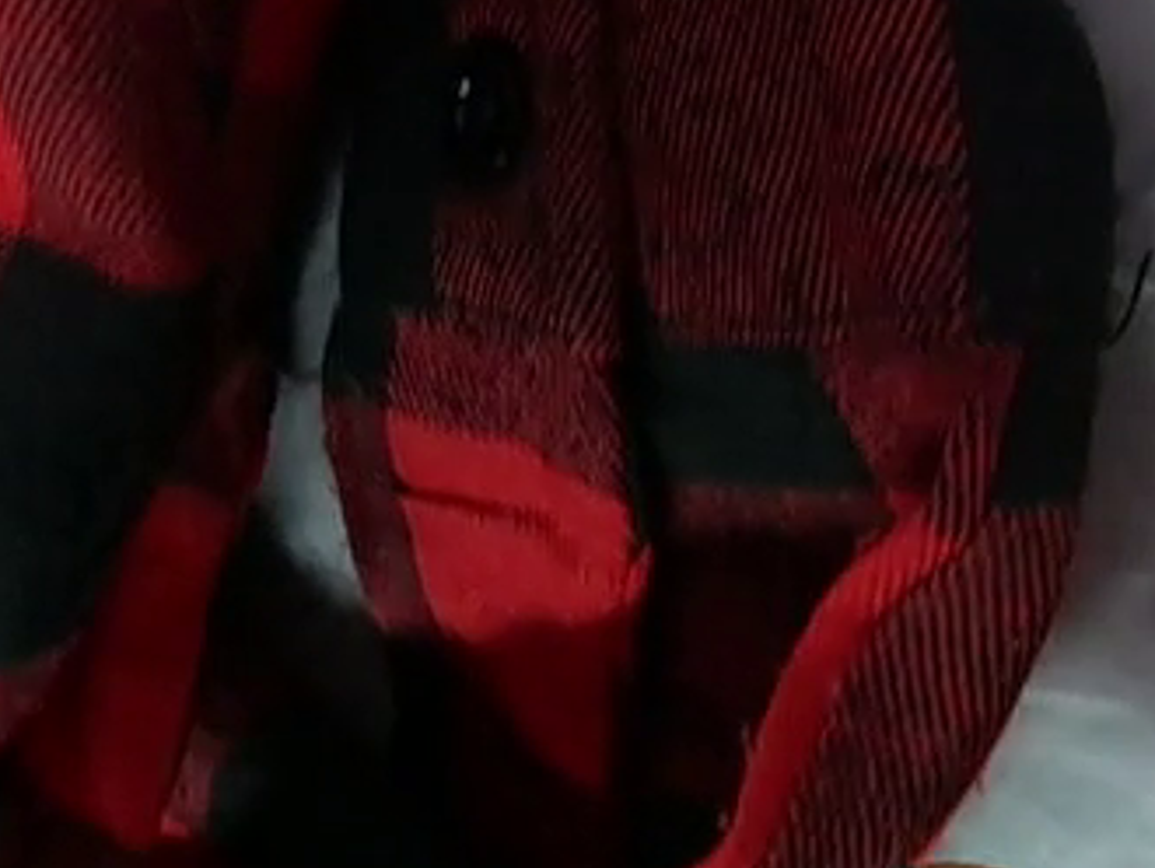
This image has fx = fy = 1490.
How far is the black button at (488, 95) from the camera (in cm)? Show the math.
Real size: about 1.2 cm
Opposite edges: (488, 36), (488, 183)
Apparent size = 183 - 36 = 147 px
Distance from the camera = focal length * real size / apparent size = 1490 * 1.2 / 147 = 12.2 cm
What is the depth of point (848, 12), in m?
0.097
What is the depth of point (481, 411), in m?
0.127
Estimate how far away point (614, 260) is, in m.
0.116
